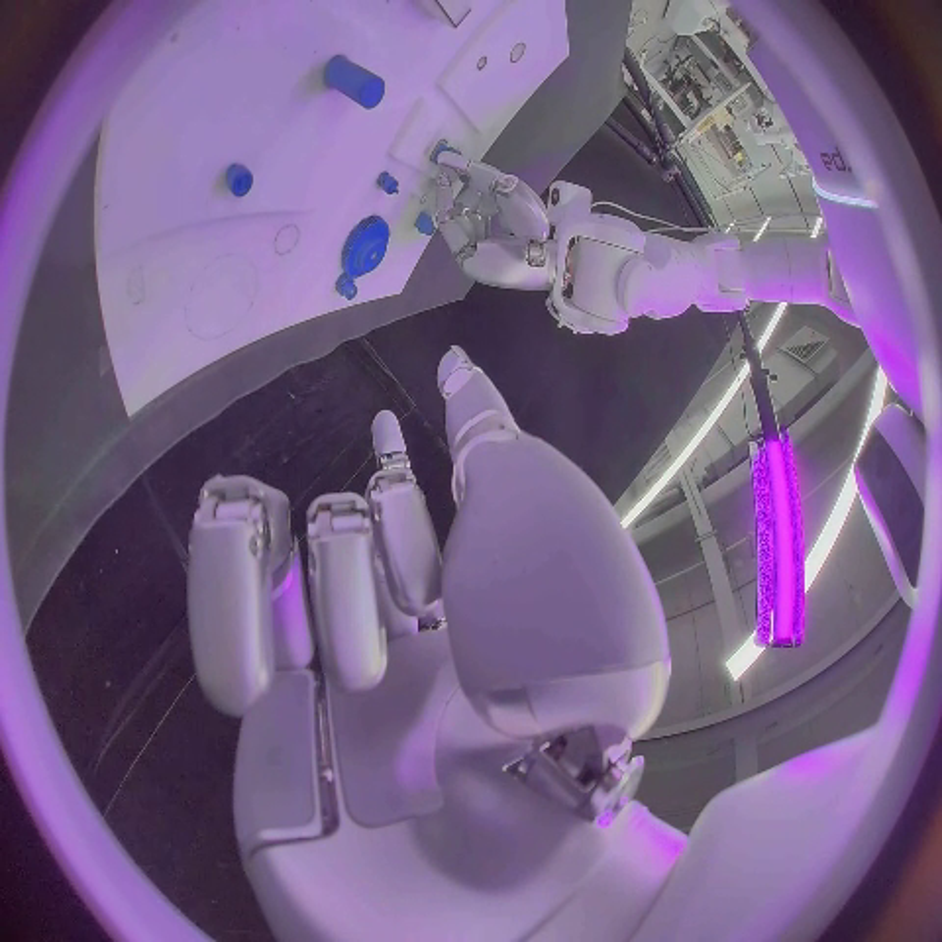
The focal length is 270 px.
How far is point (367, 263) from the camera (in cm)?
24.2
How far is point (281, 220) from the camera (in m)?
0.14
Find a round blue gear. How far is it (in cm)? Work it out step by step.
Position in the image: (367, 240)
Opposite edges: (351, 275), (380, 217)
Size in the image = √((380 - 351)² + (275 - 217)²) = 65 px
True size ≈ 5.8 cm
Distance from the camera = focal length · true size / size in the image = 270 · 5.8 / 65 = 24.1 cm
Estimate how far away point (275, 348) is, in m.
0.24
